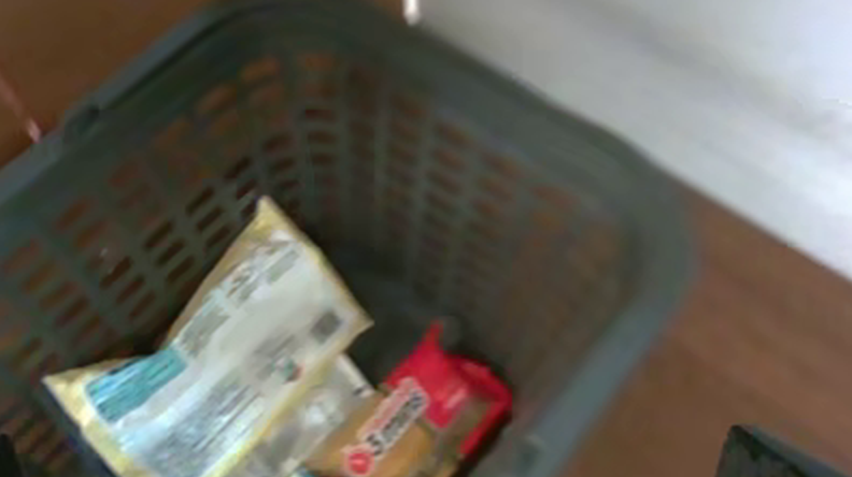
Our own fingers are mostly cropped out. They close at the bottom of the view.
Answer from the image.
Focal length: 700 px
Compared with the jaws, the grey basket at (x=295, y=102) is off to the left.
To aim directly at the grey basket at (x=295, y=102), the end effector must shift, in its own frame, down.
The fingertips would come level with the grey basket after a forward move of 41.0 centimeters.
